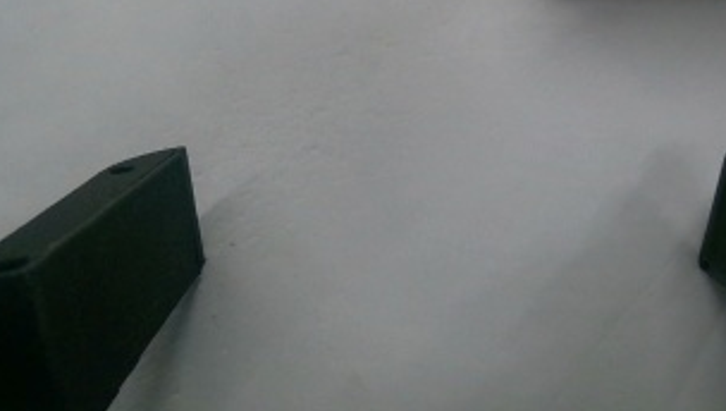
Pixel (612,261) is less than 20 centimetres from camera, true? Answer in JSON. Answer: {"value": true}
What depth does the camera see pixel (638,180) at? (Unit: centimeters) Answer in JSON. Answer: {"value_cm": 10.0}
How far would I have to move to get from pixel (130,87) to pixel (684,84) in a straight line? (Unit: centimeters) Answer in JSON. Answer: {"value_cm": 12.2}
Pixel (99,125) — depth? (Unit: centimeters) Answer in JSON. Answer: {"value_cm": 11.4}
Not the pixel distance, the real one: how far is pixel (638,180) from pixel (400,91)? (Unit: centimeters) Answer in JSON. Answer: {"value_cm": 5.3}
